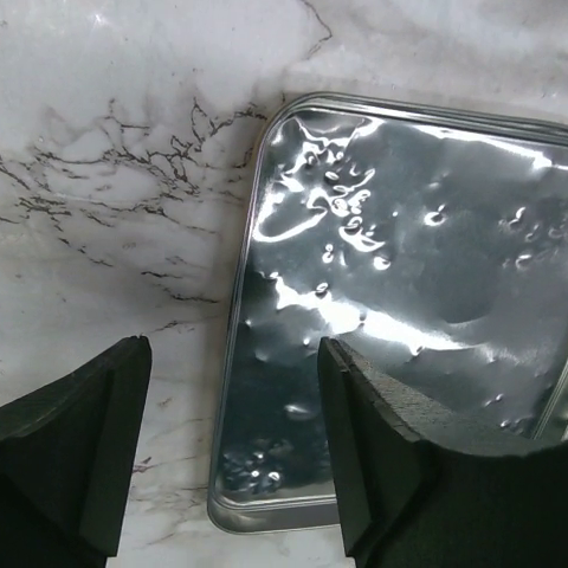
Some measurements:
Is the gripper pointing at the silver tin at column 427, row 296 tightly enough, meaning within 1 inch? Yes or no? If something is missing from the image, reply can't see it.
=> no
